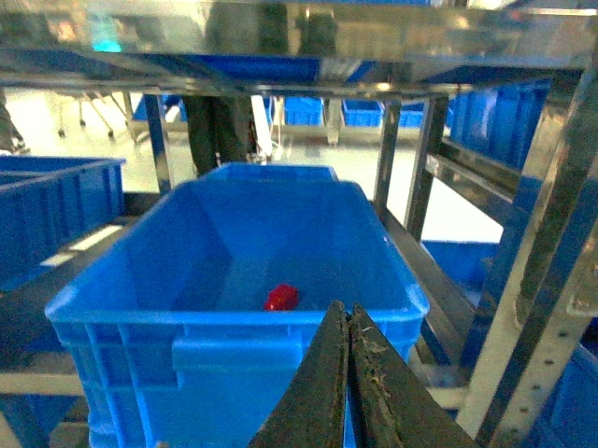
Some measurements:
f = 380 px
(1) How far is the surface at (515,292) located from the red block at (281,298)?
Solution: ~31.2 cm
(2) How far is the perforated post at (562,312) located from the surface at (506,416)?
Solution: ~20.2 cm
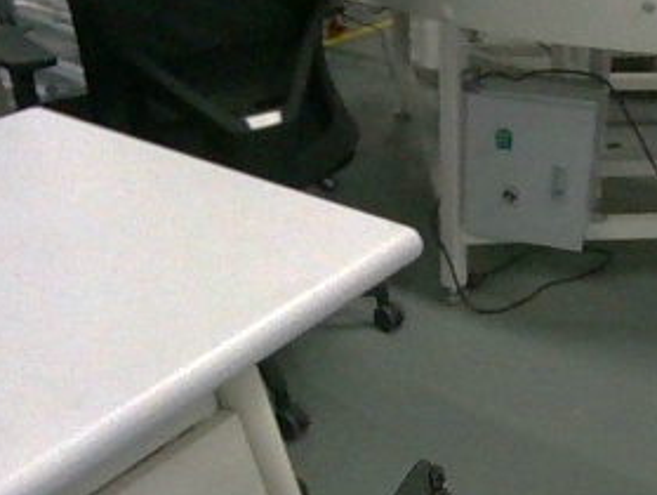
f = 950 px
(3) How far is the surface at (286,81) located from the surface at (573,161)?
Solution: ~59.0 cm
(4) How far is the surface at (262,427) located from the surface at (173,93)?
Solution: ~75.8 cm
